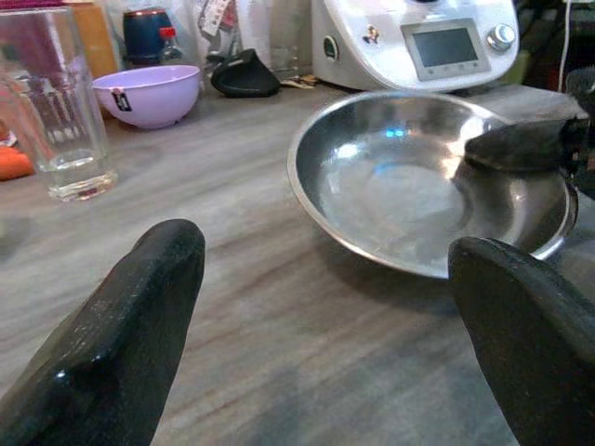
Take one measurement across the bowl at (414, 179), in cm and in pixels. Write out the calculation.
Physical size ~ 14.9 cm
Endpoints: (296, 135), (565, 235)
Size in the image = sqrt((565 - 296)**2 + (235 - 135)**2) = 287 px
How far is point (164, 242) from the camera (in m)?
0.083
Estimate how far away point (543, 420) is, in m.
0.067
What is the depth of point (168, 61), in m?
0.541
